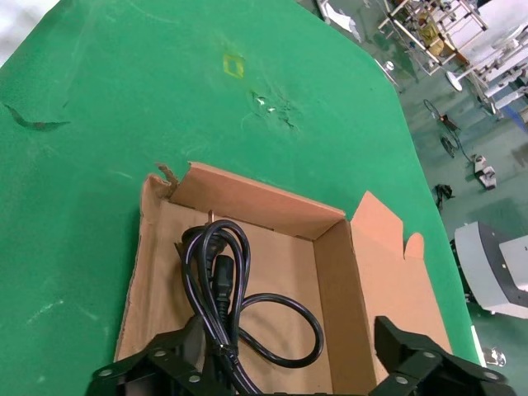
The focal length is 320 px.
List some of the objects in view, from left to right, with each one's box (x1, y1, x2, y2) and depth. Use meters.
1. brown cardboard box: [116, 163, 450, 394]; 0.325 m
2. black power cable: [177, 219, 323, 394]; 0.239 m
3. black power cable: [423, 99, 473, 163]; 3.651 m
4. white robot machine: [452, 222, 528, 318]; 1.885 m

